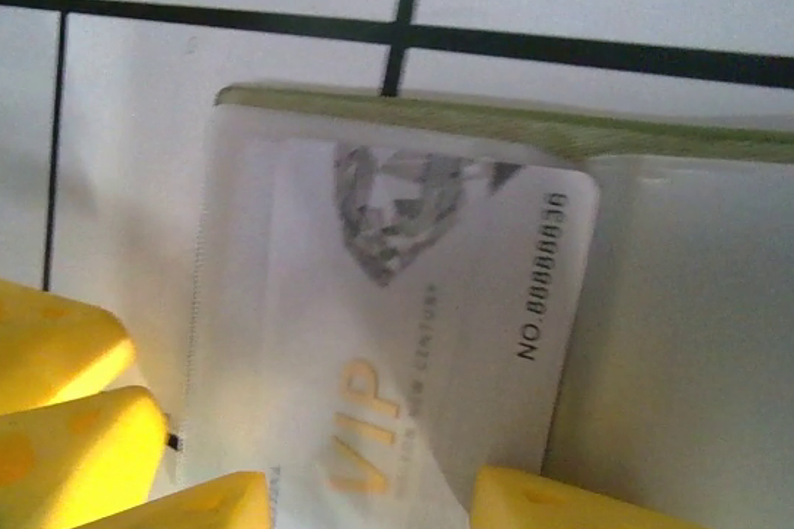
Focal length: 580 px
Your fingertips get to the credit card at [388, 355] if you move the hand 0.3 centimetres right, 1.8 centimetres up and 1.5 centimetres forward.
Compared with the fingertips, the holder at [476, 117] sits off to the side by 1.7 centimetres right.
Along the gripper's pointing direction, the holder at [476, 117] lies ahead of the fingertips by 2.7 centimetres.
